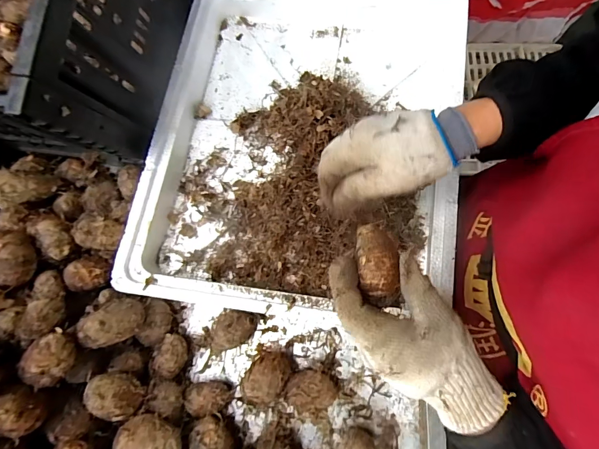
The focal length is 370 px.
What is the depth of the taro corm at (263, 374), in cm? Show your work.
Edges: (281, 349), (252, 404)
Physical size ≈ 7.1 cm
Size in pixels = √((281 − 252)² + (404 − 349)²) = 62 px
Depth = focal length × physical size ÷ size in pixels = 370 × 7.1 ÷ 62 = 42.4 cm
